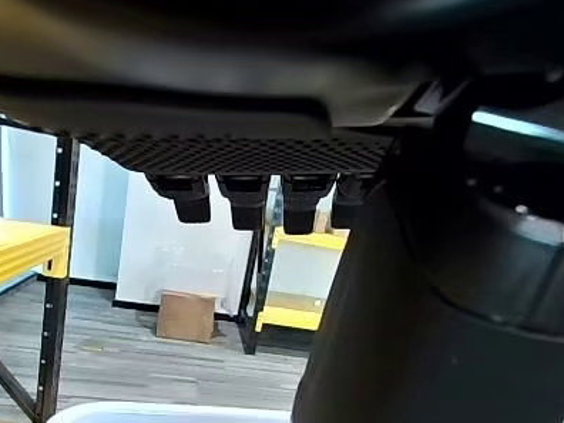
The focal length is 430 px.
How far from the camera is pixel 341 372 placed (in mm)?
77

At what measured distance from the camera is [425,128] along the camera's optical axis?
6.9 centimetres

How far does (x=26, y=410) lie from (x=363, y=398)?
3.114 ft

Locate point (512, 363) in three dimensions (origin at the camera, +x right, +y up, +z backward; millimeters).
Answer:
(34, -22, -62)

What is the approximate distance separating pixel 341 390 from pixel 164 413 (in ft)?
1.463

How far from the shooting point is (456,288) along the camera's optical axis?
61mm

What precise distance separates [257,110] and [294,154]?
0.024m

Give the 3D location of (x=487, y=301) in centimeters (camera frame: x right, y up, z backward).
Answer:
(2.9, -1.3, -6.0)

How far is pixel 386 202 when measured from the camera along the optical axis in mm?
72

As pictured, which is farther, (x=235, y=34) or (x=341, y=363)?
(x=341, y=363)

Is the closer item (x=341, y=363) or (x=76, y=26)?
(x=76, y=26)

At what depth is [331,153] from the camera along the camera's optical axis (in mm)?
86

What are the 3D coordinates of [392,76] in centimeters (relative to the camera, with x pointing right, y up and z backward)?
(1.5, 1.8, -6.0)

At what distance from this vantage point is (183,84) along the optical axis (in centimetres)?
6.3

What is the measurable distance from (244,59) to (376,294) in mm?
41

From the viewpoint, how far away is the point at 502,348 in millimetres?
61

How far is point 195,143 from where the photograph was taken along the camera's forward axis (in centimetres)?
8.1

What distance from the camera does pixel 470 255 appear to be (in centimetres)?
6.1

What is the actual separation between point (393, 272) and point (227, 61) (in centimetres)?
3.9
